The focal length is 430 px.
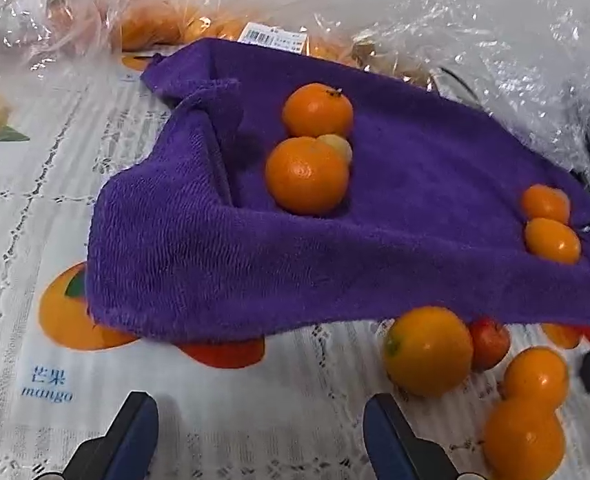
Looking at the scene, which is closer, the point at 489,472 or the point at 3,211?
the point at 489,472

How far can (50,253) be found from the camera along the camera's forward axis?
0.482 feet

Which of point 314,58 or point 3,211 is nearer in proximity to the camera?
point 3,211

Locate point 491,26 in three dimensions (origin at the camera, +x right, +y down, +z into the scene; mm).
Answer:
(206, -226, 367)

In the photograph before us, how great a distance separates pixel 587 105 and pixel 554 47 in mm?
187

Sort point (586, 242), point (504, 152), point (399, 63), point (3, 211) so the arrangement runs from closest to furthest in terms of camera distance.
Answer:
point (3, 211) < point (586, 242) < point (504, 152) < point (399, 63)

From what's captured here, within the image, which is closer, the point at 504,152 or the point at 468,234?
the point at 468,234

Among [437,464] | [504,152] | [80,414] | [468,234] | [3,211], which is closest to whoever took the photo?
[437,464]

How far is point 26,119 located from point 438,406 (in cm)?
26.6

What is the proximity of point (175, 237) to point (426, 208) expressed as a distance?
16.7 centimetres

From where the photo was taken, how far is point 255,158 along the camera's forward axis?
0.749 ft

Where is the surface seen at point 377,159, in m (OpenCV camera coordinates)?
(0.055, -0.054, 0.277)

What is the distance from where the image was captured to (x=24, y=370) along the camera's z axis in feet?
0.360

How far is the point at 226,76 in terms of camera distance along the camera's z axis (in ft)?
0.912

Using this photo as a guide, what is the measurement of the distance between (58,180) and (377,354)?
16.5cm

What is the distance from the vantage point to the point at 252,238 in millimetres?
138

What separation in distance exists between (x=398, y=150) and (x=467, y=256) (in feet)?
0.500

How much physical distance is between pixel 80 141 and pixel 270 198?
11.1 cm

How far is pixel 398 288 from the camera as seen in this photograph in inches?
6.53

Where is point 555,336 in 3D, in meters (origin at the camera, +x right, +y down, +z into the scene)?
(0.153, 0.051, 0.209)

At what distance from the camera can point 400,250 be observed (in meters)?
0.157

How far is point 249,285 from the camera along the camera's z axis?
145 millimetres

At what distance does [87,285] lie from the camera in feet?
0.407
